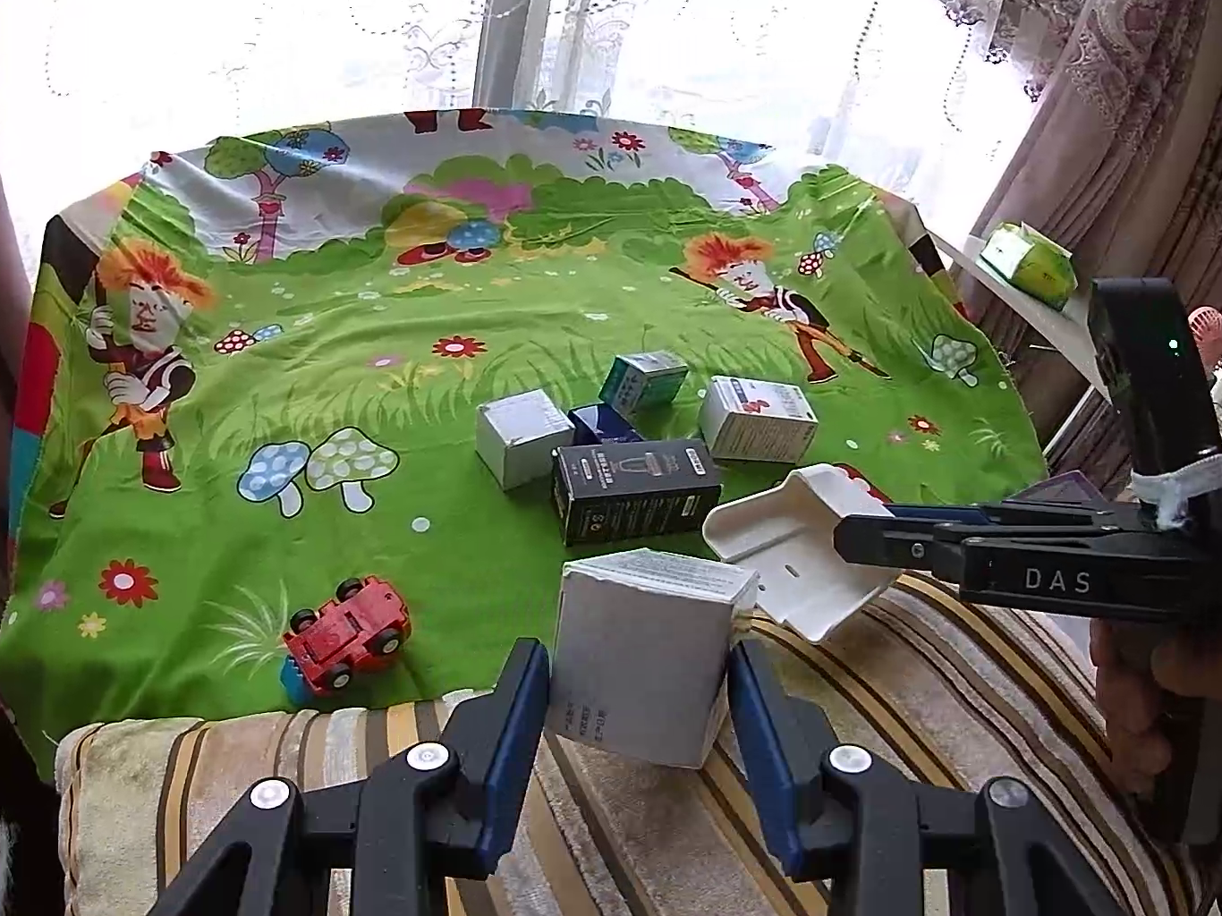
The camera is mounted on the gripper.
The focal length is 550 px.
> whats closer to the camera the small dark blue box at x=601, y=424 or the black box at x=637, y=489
Should be the black box.
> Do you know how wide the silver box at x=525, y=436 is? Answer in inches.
Close to 2.3 inches.
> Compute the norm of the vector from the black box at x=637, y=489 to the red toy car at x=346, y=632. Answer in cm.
15.4 centimeters
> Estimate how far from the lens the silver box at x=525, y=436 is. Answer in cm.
About 29.5 centimeters.
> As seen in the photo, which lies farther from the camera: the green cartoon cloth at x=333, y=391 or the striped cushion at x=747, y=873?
It's the green cartoon cloth.
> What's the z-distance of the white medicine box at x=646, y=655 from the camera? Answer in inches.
Depth: 4.2 inches.
